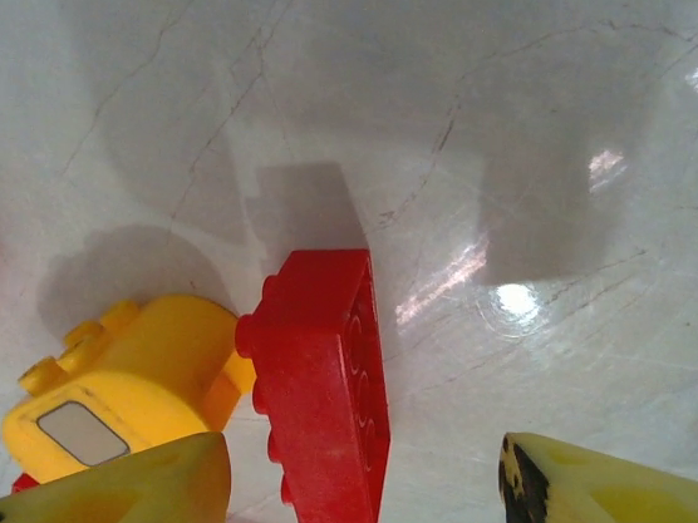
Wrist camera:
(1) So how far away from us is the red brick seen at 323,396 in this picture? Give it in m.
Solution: 0.097 m.
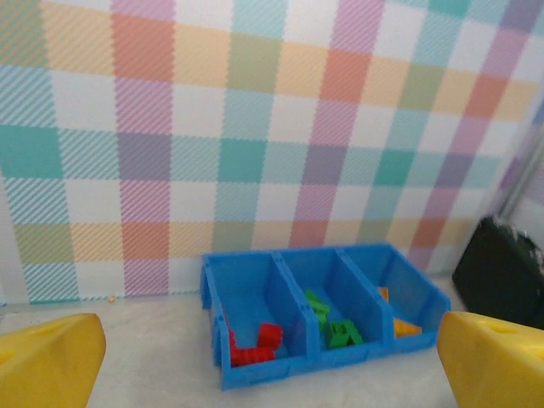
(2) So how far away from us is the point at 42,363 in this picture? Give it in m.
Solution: 0.069 m.
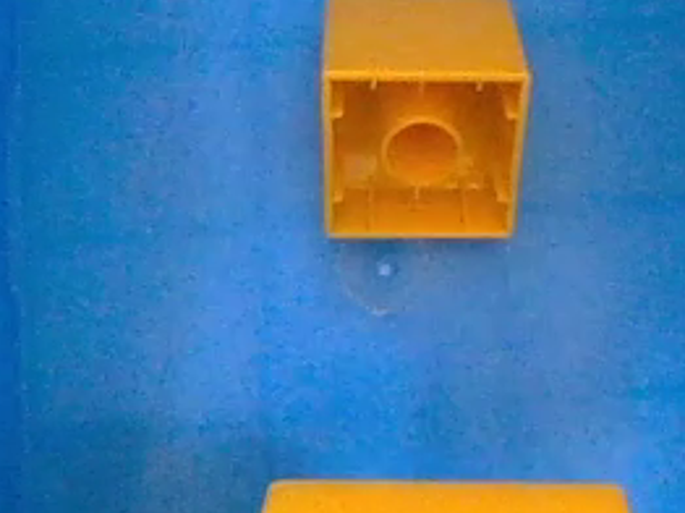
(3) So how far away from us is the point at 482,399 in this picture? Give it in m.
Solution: 0.176 m.
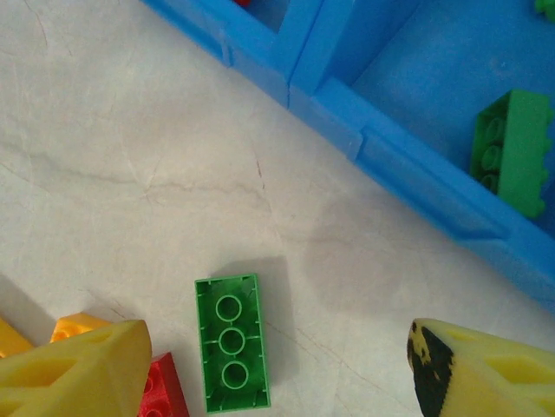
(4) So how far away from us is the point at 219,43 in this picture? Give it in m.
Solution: 0.176 m.
